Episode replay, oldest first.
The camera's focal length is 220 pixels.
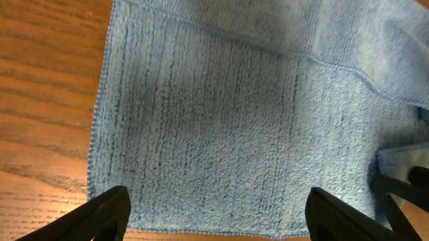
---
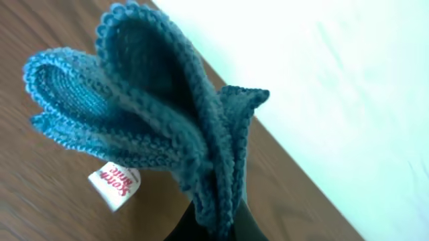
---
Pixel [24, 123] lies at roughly 7.3 inches from the camera.
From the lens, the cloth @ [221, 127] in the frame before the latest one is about 6.0 inches away.
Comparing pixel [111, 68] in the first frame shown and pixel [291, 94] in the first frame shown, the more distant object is pixel [291, 94] in the first frame shown.
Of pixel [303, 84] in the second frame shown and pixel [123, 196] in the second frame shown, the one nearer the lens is pixel [123, 196] in the second frame shown.
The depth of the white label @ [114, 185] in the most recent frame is 8.3 inches.
